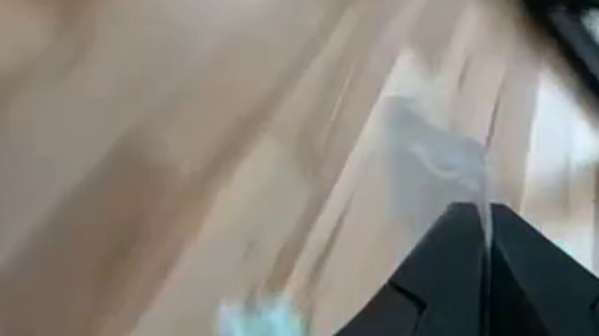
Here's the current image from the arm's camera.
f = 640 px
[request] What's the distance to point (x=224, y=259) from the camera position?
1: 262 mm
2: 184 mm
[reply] 1
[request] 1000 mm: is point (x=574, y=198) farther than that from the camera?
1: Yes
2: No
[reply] 2
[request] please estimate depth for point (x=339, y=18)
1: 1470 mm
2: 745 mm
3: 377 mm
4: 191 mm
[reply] 3
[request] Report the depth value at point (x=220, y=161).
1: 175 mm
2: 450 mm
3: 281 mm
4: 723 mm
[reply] 3
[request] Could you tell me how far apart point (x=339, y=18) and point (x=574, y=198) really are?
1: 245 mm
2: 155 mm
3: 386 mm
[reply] 1
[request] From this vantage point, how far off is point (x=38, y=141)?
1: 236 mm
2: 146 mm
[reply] 1
